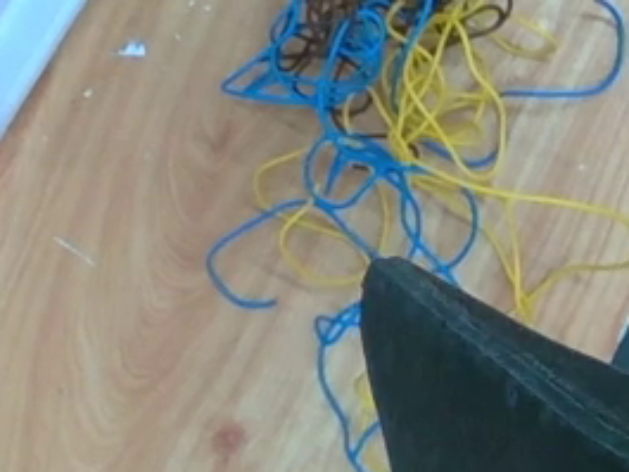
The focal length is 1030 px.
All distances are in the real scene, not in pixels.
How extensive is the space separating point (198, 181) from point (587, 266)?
15.5cm

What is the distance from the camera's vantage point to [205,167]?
1.463 feet

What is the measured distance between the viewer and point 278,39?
399 millimetres

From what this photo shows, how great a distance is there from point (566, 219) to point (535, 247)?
1.6cm

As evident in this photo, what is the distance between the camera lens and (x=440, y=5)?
1.331 feet

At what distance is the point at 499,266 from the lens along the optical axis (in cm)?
43.3

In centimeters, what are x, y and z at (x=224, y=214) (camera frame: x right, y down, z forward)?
(-4.0, -0.9, 44.5)

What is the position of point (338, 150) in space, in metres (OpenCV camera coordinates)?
(0.008, -0.034, 0.420)

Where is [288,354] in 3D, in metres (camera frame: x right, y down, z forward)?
(-0.013, 0.049, 0.442)

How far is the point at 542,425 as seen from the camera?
10.0 centimetres

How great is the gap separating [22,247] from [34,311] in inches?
1.16

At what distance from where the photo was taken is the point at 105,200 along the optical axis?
0.451 metres

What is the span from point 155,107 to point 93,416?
0.139 metres

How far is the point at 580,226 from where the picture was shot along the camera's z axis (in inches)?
16.95

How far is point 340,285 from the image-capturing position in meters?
0.440

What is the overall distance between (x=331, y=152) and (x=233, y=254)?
0.195ft

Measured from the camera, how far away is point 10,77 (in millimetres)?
419
